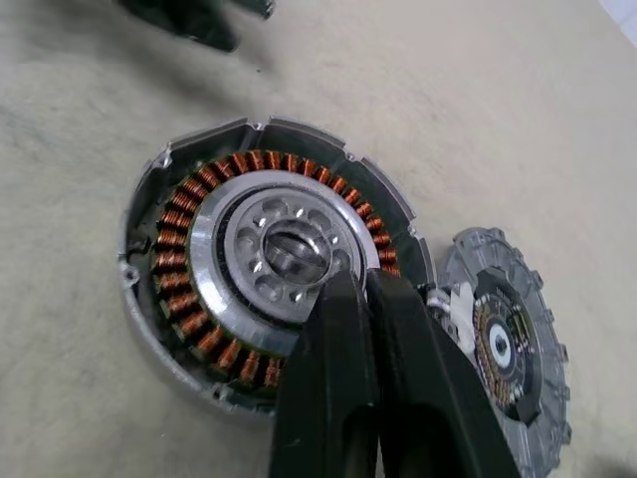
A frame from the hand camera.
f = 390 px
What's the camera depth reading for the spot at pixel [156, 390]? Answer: 0.110 m.
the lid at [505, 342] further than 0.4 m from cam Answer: No.
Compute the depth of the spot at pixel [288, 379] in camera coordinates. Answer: 0.061 m.
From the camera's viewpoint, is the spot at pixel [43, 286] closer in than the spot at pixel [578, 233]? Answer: Yes.
